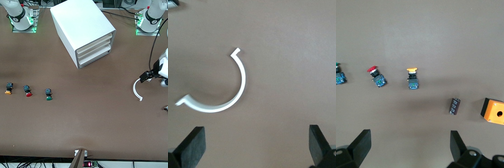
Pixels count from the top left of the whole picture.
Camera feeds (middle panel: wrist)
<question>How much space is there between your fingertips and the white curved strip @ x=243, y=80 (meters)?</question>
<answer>0.269 m.</answer>
